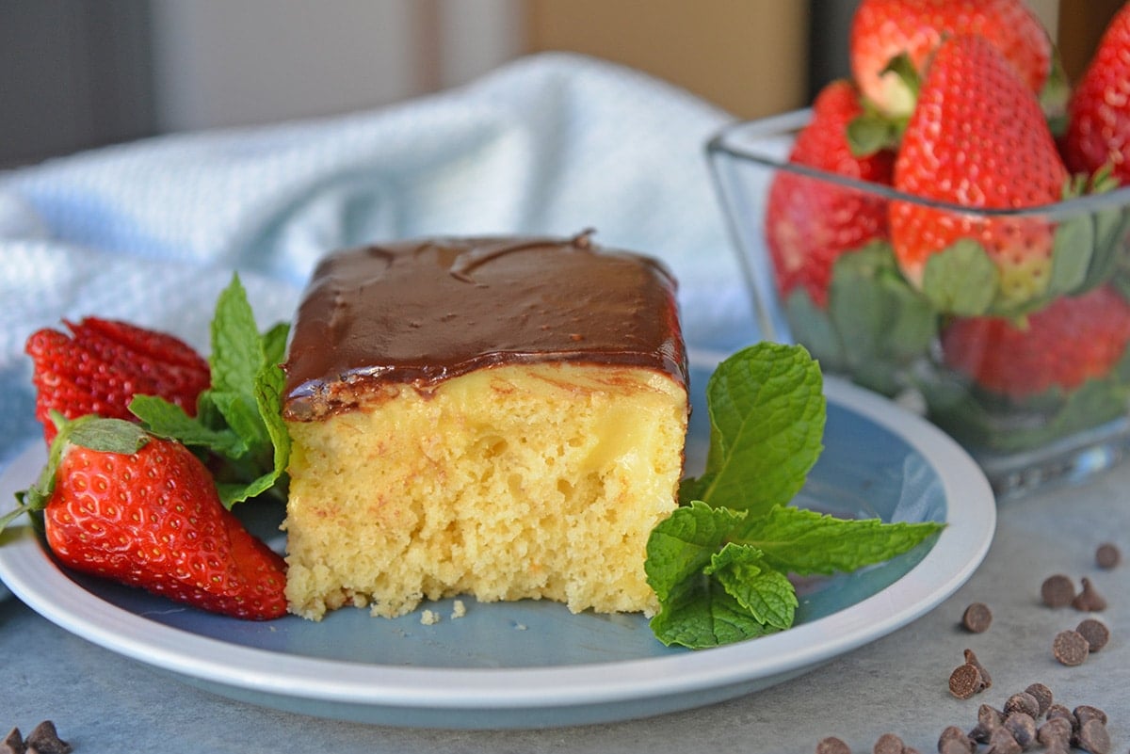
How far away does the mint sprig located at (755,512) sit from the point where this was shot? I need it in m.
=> about 0.343 metres
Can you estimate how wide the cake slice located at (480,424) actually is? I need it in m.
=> about 0.069 metres
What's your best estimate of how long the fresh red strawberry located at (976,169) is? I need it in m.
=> about 0.051 metres
